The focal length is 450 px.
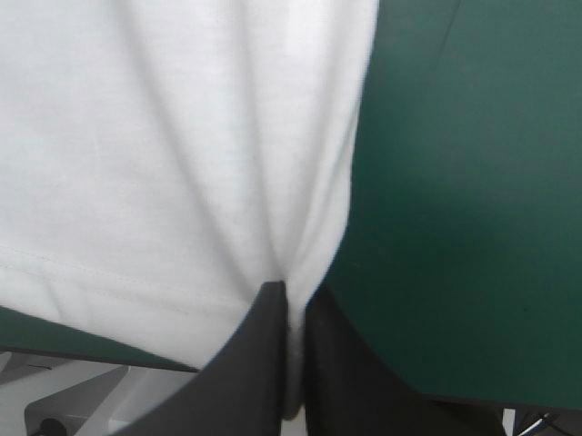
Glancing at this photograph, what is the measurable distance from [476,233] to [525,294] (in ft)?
0.091

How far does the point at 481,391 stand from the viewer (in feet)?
0.548

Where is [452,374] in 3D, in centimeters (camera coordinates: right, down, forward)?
(6.0, 6.6, 16.7)

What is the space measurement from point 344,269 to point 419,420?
101mm

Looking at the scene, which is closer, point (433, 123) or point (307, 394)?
point (307, 394)

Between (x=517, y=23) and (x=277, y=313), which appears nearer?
(x=277, y=313)

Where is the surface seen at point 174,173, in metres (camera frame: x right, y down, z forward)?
(-0.042, -0.008, 0.162)

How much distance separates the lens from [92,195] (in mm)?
172

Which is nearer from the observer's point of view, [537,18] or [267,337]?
[267,337]

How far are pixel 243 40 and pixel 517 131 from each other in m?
0.093

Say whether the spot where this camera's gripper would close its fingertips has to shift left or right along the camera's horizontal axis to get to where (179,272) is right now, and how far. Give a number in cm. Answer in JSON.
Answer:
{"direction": "left", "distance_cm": 4.3}

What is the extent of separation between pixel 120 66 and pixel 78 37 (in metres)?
0.017

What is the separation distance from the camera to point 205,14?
14.8 cm

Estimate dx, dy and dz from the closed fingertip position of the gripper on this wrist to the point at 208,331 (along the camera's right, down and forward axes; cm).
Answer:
(-3.2, 1.9, 4.7)

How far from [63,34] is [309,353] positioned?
0.138 m

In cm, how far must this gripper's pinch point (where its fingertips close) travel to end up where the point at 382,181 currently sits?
5.7

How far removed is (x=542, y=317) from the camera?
0.157 meters

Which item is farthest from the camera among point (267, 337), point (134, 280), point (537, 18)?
point (134, 280)

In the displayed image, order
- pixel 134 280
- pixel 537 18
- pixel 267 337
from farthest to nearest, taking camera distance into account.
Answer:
pixel 134 280, pixel 537 18, pixel 267 337

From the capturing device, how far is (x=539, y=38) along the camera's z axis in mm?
136

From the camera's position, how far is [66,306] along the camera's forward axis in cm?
17.7

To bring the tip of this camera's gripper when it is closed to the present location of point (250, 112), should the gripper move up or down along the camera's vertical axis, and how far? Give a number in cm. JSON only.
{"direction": "up", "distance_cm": 6.0}

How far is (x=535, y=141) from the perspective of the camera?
143mm

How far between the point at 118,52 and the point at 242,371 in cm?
12.5

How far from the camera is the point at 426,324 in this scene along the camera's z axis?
0.537 feet

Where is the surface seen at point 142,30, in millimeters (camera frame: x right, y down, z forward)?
(-50, -56, 152)

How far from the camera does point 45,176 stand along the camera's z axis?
0.171m
